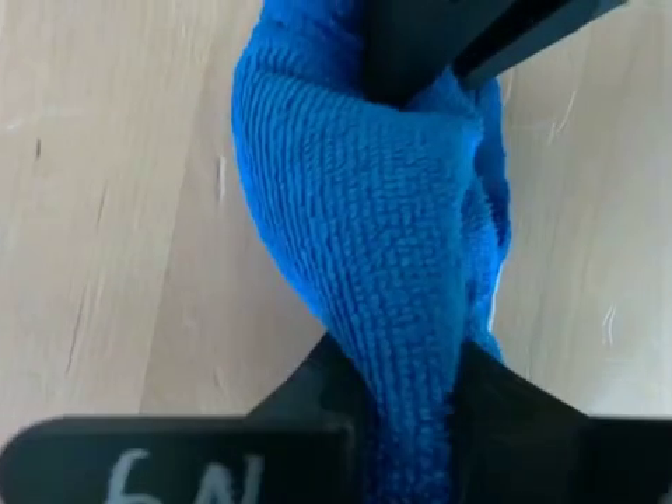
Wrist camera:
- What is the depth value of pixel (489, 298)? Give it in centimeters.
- I'd estimate 10.1 cm.
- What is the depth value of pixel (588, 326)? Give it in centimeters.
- Pixel (588, 326) sits about 11.1 cm away.
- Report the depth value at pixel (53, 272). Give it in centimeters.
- I'd say 10.0 cm.
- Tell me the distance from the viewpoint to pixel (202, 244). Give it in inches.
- Pixel (202, 244) sits about 4.0 in away.
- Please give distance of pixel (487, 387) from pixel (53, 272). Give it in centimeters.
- About 9.2 cm.
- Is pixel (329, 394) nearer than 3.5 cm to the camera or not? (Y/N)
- N
